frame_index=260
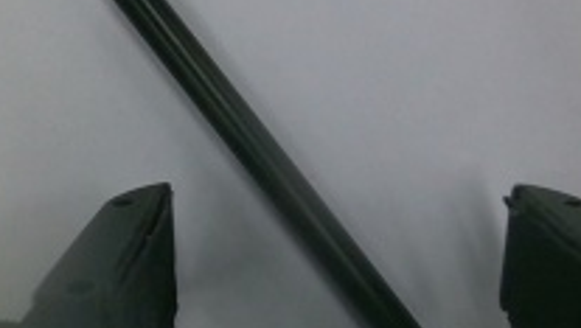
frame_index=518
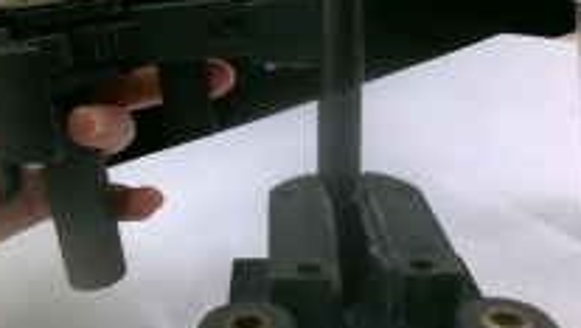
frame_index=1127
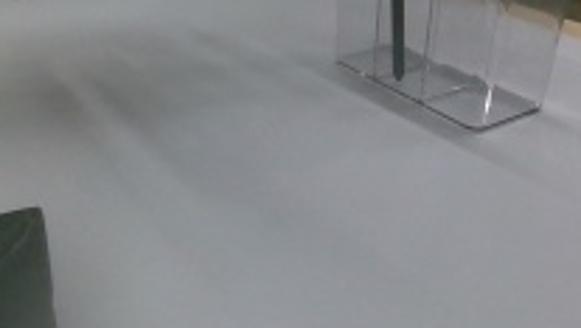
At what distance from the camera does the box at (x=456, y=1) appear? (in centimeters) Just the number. 30.7
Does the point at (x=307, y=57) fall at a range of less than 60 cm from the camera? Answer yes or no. Yes
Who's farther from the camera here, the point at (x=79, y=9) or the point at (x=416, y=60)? point at (x=79, y=9)
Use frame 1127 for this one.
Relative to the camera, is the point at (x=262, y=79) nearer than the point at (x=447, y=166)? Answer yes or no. No
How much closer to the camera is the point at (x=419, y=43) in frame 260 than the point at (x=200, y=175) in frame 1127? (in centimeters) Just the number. 17.6
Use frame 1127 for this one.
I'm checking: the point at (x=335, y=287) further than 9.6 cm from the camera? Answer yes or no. Yes
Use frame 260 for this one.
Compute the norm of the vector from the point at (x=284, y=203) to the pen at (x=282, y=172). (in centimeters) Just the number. 0.6
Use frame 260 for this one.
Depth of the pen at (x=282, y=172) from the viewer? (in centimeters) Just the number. 11.1
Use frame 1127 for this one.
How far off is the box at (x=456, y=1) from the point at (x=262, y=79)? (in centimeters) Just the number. 13.1
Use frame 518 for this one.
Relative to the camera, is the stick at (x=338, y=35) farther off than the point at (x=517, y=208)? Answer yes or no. No
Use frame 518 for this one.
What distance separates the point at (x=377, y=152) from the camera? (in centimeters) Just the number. 41.4
